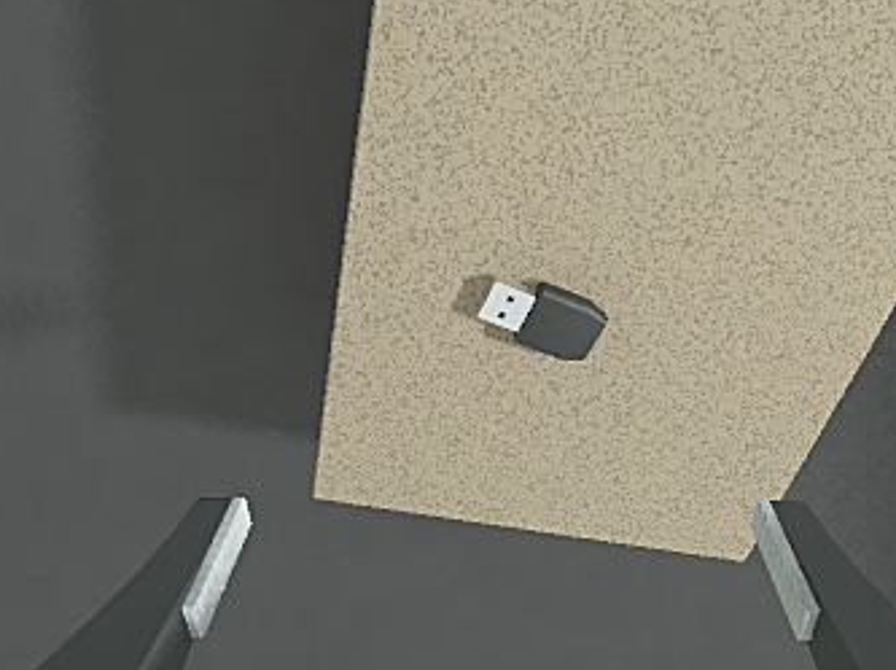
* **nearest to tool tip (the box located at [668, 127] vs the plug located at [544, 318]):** plug
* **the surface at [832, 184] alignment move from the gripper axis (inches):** 3.3 right, then 1.4 up
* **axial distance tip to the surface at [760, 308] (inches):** 2.9
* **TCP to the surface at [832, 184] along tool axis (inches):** 2.9
